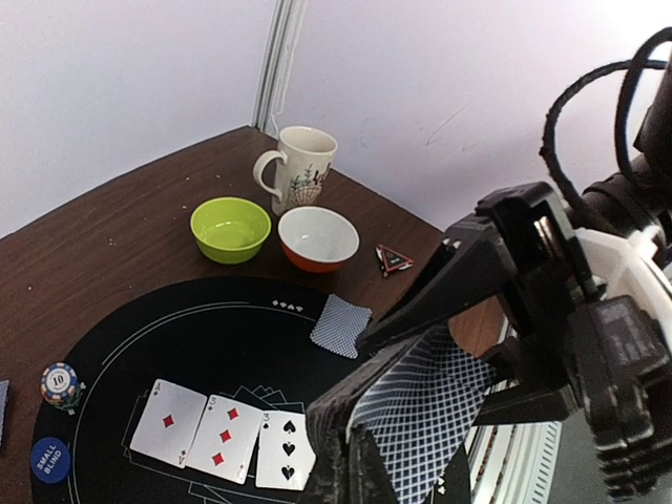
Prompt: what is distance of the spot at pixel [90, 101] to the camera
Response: ~421 mm

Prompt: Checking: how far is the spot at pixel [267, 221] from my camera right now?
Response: ~493 mm

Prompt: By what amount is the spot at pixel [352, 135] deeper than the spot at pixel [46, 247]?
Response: ~363 mm

